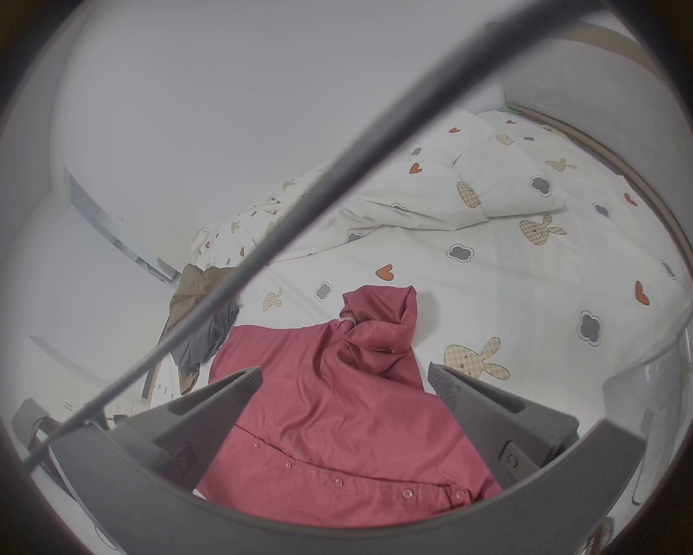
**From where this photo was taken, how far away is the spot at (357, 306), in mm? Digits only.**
246

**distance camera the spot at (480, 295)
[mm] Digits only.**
236

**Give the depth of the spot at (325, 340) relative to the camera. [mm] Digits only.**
309

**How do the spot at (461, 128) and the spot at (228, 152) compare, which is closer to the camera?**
spot at (461, 128)

